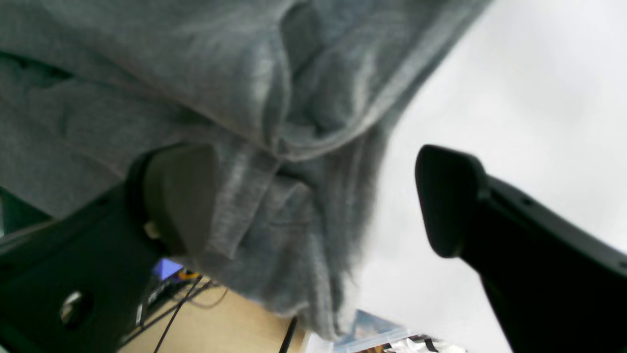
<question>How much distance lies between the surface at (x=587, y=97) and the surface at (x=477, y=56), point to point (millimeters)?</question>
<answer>59</answer>
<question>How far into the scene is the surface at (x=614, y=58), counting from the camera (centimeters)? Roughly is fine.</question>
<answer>13</answer>
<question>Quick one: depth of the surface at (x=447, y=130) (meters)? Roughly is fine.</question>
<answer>0.15</answer>
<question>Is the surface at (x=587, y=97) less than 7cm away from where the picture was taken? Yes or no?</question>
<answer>No.</answer>
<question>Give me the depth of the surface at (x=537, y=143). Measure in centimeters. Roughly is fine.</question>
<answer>14</answer>
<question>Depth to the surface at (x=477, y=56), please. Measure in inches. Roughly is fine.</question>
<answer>5</answer>
